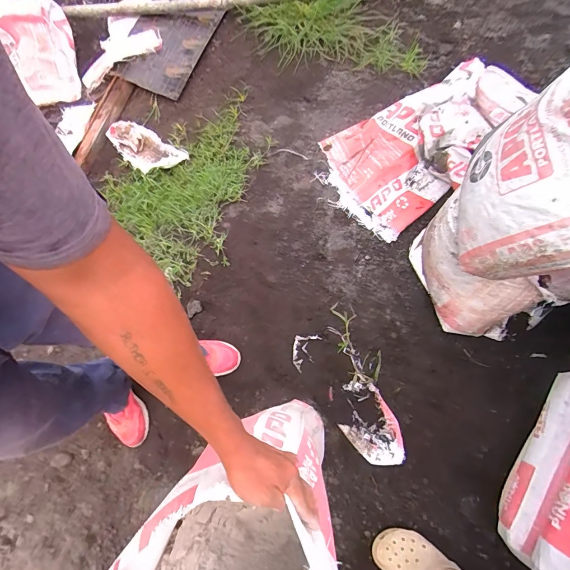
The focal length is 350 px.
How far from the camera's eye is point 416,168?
45.74 inches

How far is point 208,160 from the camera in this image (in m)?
1.265

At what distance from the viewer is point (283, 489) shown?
0.401 m

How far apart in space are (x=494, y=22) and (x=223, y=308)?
1.631 m

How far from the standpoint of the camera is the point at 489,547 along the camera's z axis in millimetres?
776

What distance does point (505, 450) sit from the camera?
81.5 cm

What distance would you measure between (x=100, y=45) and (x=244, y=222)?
101.1 centimetres

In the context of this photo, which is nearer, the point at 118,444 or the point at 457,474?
the point at 457,474

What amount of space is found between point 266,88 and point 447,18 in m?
1.026

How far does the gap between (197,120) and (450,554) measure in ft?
5.038

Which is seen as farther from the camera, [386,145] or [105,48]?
[105,48]

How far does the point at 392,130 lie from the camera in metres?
1.190

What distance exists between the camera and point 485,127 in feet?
3.591

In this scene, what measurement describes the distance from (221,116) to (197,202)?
15.04 inches

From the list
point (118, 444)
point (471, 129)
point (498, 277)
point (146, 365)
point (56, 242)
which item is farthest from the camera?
point (471, 129)

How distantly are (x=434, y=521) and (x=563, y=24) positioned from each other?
188.2cm

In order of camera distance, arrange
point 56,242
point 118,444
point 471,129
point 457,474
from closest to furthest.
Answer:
point 56,242, point 457,474, point 118,444, point 471,129

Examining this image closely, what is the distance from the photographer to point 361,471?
0.869m

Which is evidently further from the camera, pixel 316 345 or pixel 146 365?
pixel 316 345

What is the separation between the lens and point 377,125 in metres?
1.218

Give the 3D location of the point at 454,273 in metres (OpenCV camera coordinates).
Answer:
(0.424, -0.029, 0.866)

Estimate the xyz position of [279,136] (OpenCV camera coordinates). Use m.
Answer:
(-0.020, -0.548, 1.276)

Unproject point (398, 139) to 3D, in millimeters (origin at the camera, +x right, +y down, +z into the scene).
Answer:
(385, -495, 1174)
